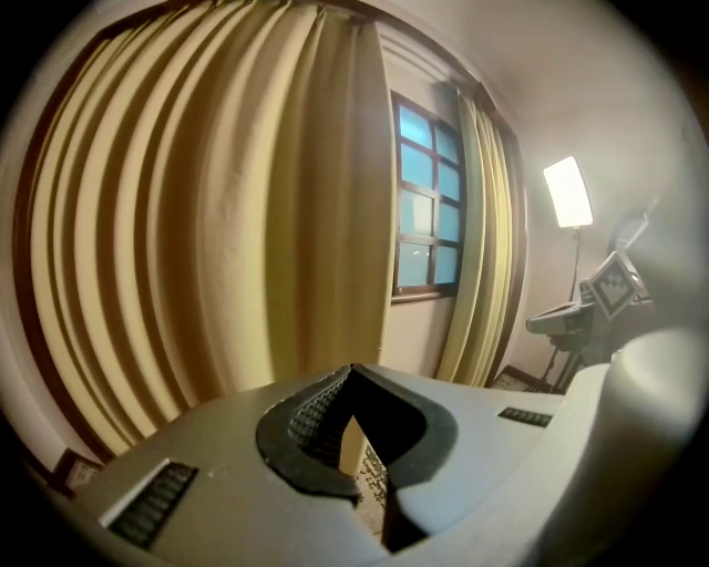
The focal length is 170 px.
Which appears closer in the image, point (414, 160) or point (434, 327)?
point (414, 160)

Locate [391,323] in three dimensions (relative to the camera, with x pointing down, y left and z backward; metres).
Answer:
(0.223, -0.206, -0.827)

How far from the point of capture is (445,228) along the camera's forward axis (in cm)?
89.0

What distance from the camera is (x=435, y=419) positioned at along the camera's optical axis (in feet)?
0.167

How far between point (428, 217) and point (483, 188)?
377 mm

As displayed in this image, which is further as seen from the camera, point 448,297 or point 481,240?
point 448,297

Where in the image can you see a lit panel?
[567, 192]

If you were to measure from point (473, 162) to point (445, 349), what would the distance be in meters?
1.190

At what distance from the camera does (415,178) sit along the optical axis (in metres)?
0.752

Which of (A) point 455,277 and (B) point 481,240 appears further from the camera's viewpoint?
(A) point 455,277

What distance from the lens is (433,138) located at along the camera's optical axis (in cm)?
75.8

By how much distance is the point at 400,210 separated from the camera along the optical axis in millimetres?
749

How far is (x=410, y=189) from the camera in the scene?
2.459 ft

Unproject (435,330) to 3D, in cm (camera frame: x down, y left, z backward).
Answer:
(32.3, -54.3, -98.5)

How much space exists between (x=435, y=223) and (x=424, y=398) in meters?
0.973

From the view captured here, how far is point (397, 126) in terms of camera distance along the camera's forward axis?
0.660m

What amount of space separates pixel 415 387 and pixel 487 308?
1111mm

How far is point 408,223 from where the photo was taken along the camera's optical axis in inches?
30.60
